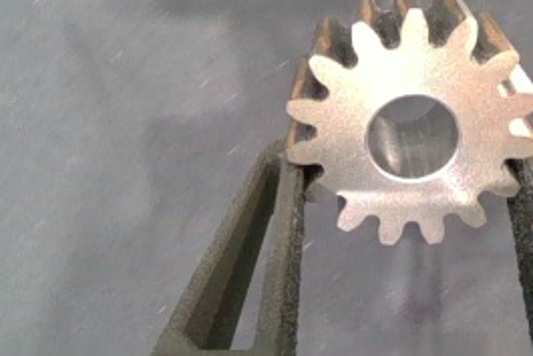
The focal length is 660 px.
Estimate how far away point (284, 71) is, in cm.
20.4
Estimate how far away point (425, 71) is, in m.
0.101
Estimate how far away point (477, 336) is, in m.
0.248
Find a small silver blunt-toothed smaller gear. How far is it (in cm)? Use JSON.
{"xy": [375, 75], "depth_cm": 10.2}
